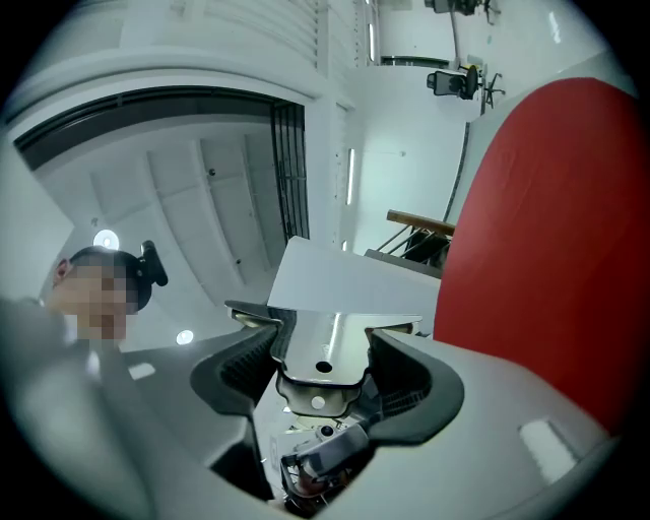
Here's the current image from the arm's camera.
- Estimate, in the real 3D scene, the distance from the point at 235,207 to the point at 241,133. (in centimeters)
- About 252 cm
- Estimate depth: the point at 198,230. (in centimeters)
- About 379 cm
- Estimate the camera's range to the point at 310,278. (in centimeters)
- About 161 cm
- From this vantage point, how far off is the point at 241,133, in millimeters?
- About 3830 mm
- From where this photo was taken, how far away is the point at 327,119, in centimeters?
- About 199 cm
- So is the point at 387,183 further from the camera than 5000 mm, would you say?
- No
